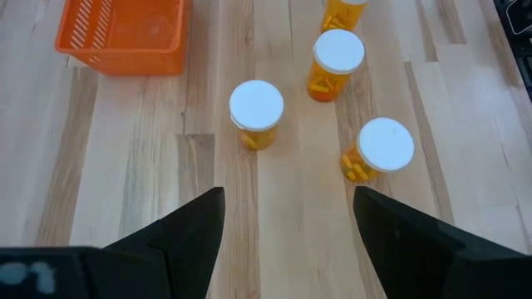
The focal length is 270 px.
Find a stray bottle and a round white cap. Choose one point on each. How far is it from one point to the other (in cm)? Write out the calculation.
Stray bottle: pixel (338, 46), depth ≈ 24.3 cm
Round white cap: pixel (385, 142), depth ≈ 21.5 cm
Difference across the image ≈ 9.3 cm
Depth difference = 24.3 − 21.5 = 2.8 cm
Straight-line distance = √(difference across the image² + depth difference²) = √(9.3² + 2.8²) = 9.7 cm
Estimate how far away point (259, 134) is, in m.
0.242
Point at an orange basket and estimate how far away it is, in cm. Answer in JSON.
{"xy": [122, 34], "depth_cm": 31.3}
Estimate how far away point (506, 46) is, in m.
0.332
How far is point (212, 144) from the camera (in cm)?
27.9
